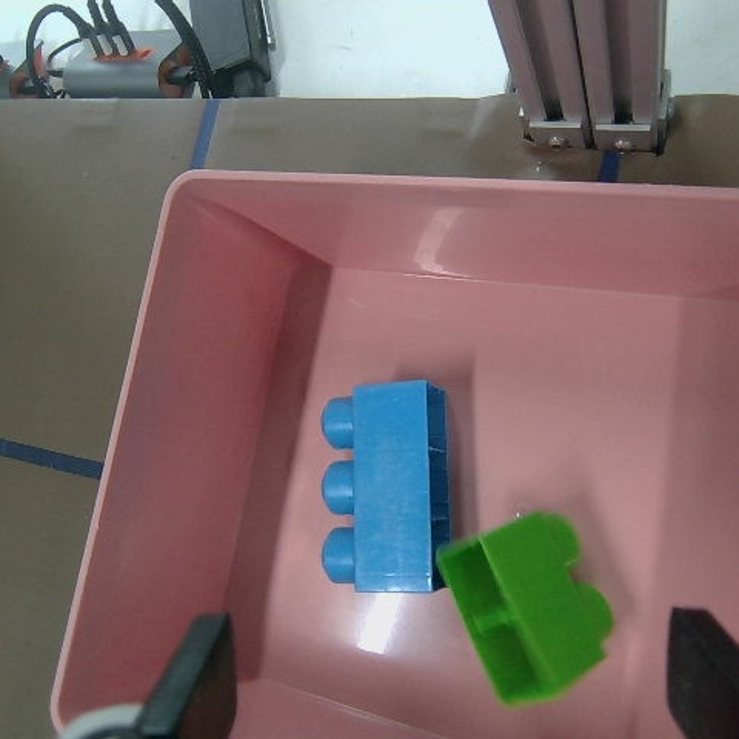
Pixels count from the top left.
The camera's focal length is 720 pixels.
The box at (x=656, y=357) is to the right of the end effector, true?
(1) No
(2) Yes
2
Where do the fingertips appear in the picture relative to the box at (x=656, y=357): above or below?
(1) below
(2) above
1
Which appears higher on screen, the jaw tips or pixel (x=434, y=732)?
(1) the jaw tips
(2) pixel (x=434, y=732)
1
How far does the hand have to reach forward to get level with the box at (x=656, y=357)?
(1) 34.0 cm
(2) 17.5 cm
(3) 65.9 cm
2
